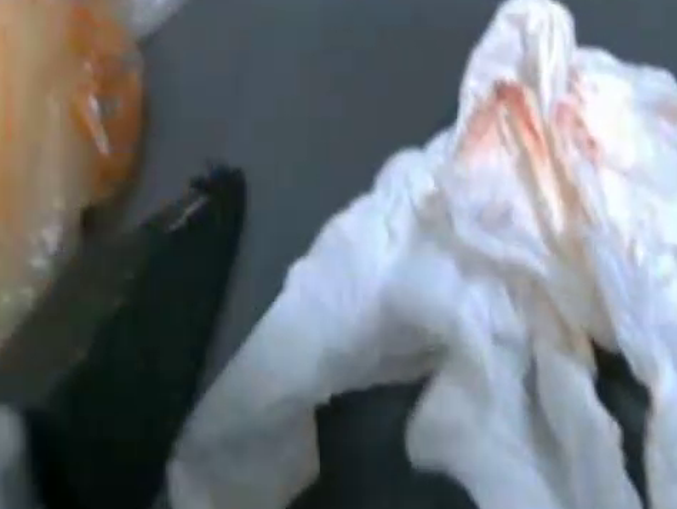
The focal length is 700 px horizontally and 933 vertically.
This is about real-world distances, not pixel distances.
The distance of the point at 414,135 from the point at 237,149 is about 1.5 in.
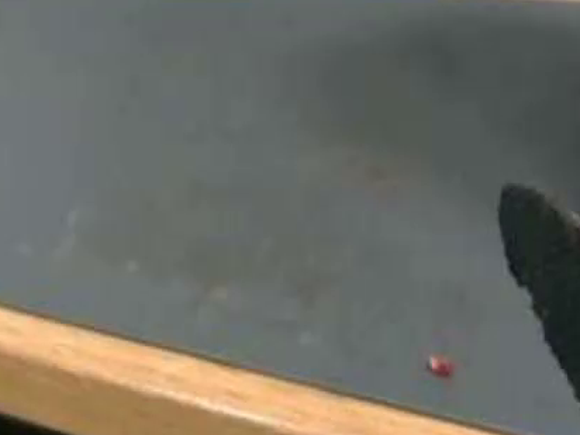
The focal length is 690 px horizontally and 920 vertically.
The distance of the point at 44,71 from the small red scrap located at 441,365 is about 11.2 in.
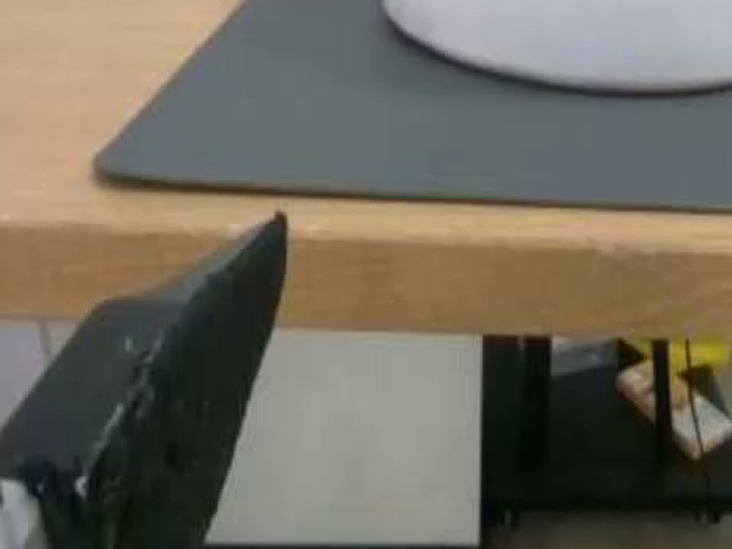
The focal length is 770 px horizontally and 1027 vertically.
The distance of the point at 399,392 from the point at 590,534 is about 15.3 in.
